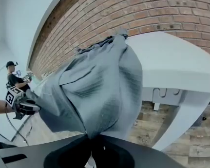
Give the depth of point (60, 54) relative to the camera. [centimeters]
102.2
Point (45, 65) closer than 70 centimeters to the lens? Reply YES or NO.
NO
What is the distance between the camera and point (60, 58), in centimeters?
106.8
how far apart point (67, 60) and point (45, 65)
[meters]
0.856
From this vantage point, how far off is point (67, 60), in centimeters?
104.4
